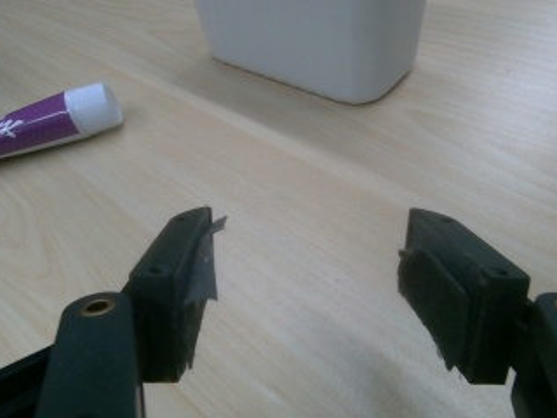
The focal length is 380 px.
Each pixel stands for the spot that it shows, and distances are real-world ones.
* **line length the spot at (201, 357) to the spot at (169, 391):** 16 mm
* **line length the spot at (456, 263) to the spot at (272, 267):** 97 mm
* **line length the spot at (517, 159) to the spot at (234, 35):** 183 mm
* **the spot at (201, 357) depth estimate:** 144 mm
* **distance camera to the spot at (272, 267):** 165 mm
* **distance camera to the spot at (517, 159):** 186 mm
